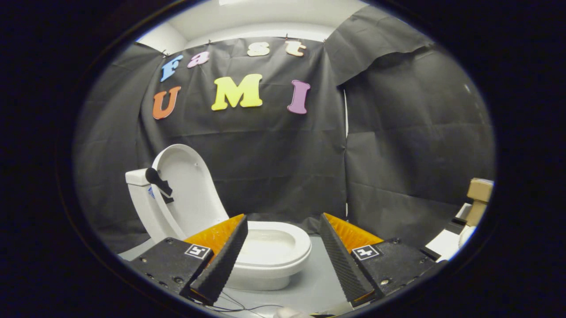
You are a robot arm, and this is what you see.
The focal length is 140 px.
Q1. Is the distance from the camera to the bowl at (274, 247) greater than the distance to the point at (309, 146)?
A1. no

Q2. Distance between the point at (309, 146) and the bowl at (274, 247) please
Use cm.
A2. 84.4 cm

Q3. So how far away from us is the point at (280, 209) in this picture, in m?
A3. 1.182 m

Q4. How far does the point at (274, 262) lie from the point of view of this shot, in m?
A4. 0.341 m

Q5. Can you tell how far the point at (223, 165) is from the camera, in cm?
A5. 105.0 cm

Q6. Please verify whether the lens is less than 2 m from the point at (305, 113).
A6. yes

